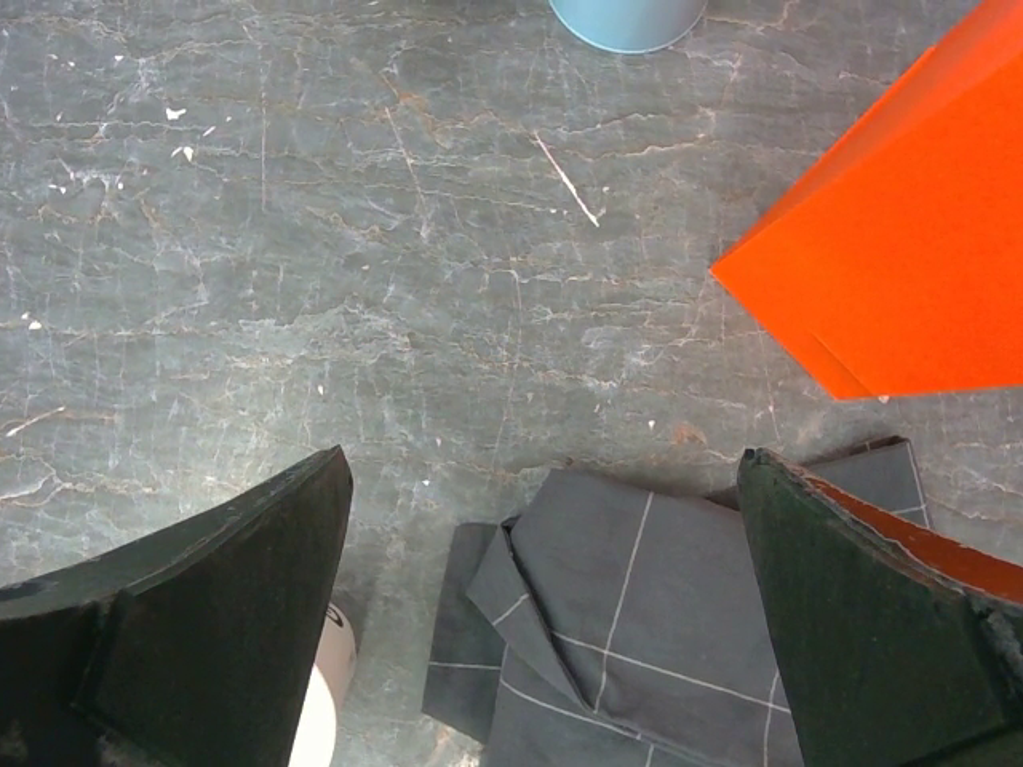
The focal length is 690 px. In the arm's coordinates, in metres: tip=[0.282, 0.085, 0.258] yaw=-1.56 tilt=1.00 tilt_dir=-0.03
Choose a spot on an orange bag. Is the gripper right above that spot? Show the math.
Orange bag: pixel (993, 248)
Where the gripper would land: (513, 464)
Gap right in the image ≈ 0.157 m
Gap up in the image ≈ 0.072 m
Image right, in the arm's axes = (cos(yaw), sin(yaw)) = (cos(-1.56), sin(-1.56)) = (0.011, -1.000)
Image up, in the arm's axes = (-sin(yaw), cos(yaw)) = (1.000, 0.011)
Move = gap right × image right + gap up × image up = 0.157 × (0.011, -1.000) + 0.072 × (1.000, 0.011) = (0.074, -0.156) m
New position = tip + move = (0.282, 0.085) + (0.074, -0.156) = (0.356, -0.071) m
Length of the move = √(0.074² + (-0.156)²) = 0.173 m
Lined up (within 0.02 m)? 0.173 ≥ 0.02, so no
